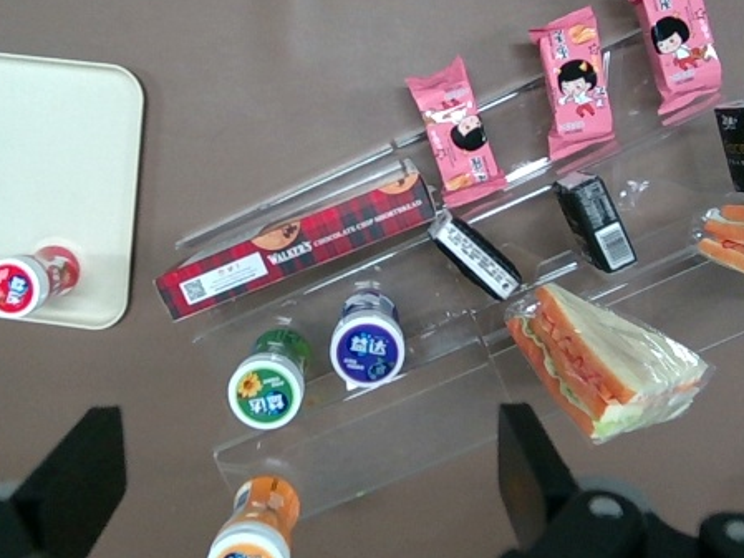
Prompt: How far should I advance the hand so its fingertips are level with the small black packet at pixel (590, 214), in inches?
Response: 12.8in

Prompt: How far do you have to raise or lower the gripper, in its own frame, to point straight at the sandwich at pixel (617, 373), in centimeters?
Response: 8.3cm down

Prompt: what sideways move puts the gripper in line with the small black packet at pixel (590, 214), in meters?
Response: 0.183m right

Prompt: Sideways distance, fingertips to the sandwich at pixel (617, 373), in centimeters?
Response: 16.3cm right

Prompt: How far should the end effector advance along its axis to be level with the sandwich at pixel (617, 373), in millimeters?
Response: 214mm

